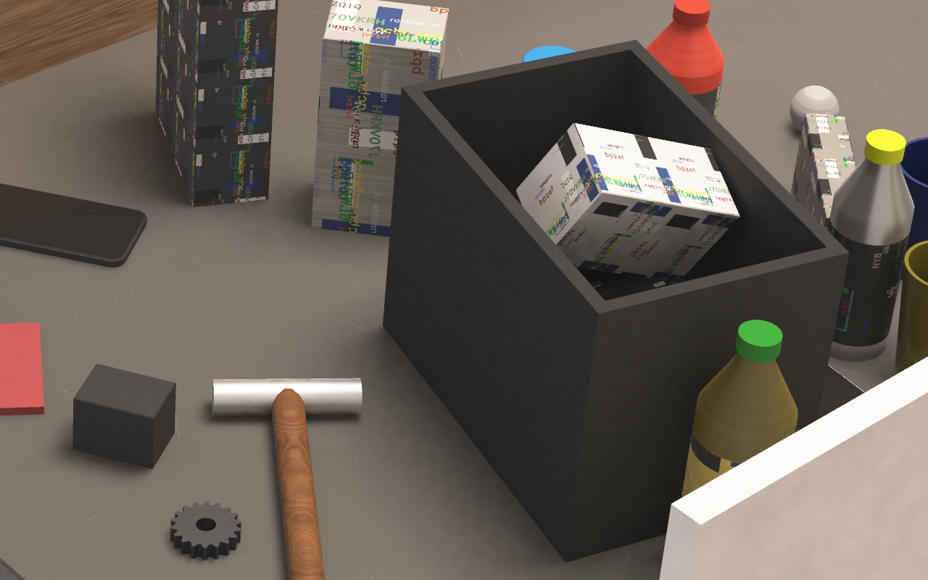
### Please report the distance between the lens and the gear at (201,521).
2.08 m

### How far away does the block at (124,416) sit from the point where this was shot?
2.12 m

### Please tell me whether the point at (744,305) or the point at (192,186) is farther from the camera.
The point at (192,186)

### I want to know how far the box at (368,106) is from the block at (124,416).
0.36 m

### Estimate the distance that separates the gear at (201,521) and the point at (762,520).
0.69 m

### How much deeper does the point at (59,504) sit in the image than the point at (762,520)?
0.62 m

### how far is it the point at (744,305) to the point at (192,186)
0.57 m

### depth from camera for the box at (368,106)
2.33 m

